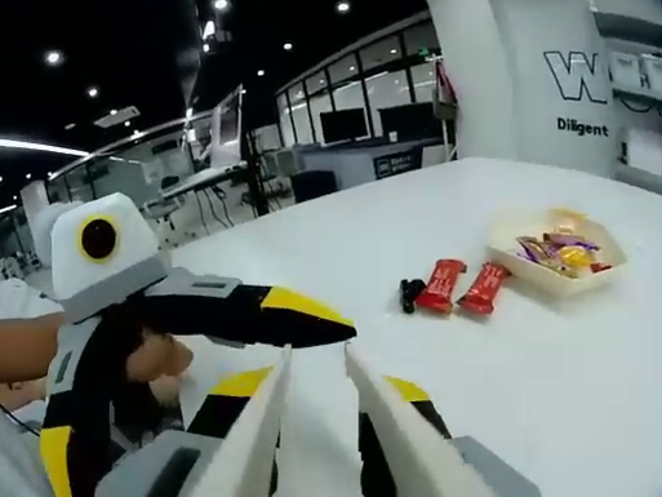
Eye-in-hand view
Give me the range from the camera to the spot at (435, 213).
about 0.48 m
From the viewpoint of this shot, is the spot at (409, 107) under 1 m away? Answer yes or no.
no
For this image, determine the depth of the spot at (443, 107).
about 2.18 m
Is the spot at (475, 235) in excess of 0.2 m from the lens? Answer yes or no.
yes
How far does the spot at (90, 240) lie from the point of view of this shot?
about 0.11 m
